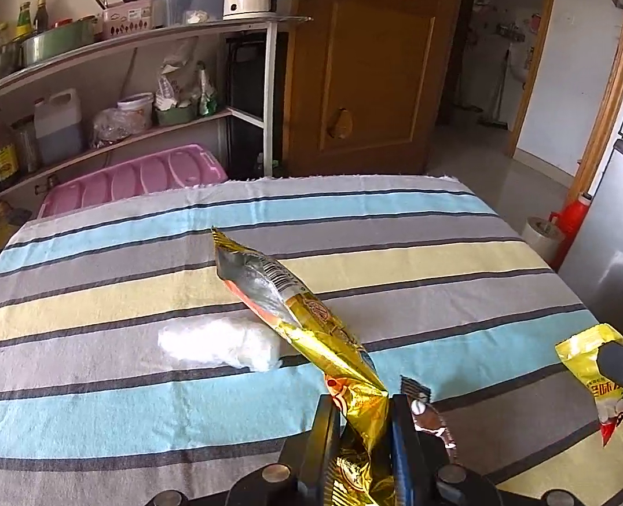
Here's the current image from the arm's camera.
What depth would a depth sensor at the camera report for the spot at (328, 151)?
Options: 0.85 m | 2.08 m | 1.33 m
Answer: 1.33 m
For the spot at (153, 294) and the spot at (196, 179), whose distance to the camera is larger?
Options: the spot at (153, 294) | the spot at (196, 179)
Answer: the spot at (196, 179)
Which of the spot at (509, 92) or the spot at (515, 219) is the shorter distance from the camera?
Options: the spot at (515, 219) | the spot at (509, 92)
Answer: the spot at (515, 219)
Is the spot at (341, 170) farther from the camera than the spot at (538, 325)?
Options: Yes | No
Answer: Yes
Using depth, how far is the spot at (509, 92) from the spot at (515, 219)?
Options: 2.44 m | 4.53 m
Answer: 2.44 m
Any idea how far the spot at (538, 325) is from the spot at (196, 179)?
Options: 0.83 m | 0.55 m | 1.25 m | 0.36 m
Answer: 0.83 m
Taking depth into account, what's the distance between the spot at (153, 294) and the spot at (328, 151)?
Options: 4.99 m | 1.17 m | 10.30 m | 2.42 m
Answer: 1.17 m
